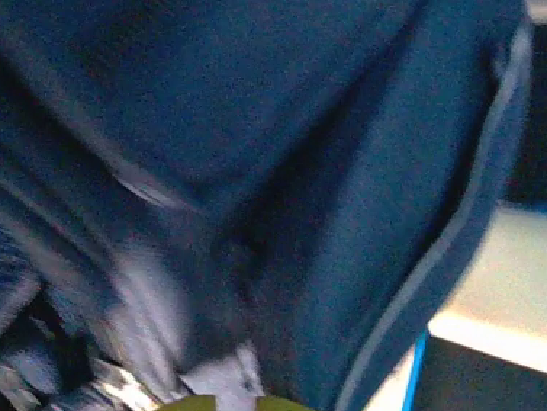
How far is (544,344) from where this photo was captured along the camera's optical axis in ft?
1.549

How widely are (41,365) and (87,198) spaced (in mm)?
63

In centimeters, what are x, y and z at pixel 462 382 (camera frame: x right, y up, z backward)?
(22.6, -21.4, -69.3)

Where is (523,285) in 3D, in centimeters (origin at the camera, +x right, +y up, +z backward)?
(20.8, -6.7, -48.7)

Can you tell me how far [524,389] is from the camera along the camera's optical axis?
0.663 m

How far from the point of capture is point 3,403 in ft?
0.438

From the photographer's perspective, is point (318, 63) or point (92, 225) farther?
point (318, 63)

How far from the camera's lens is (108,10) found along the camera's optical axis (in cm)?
9.5

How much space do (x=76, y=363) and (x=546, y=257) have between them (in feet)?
1.427

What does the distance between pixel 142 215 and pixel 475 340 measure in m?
0.462

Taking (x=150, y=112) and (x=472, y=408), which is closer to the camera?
(x=150, y=112)

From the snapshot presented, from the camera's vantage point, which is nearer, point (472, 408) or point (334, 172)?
point (334, 172)

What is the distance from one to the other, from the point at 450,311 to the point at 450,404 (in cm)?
24.3

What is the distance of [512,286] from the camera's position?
49.0 cm

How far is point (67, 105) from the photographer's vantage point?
0.301ft

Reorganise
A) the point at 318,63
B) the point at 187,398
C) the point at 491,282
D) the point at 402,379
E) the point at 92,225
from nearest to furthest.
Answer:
the point at 187,398 < the point at 92,225 < the point at 318,63 < the point at 491,282 < the point at 402,379

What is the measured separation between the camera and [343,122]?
149mm

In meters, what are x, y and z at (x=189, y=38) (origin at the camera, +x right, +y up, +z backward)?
(-0.016, 0.032, -0.108)

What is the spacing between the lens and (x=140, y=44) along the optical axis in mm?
100

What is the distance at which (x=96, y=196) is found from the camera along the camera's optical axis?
104 mm

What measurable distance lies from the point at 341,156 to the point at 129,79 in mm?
65

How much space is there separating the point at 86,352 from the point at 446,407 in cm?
63.6

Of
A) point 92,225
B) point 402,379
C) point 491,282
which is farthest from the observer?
point 402,379
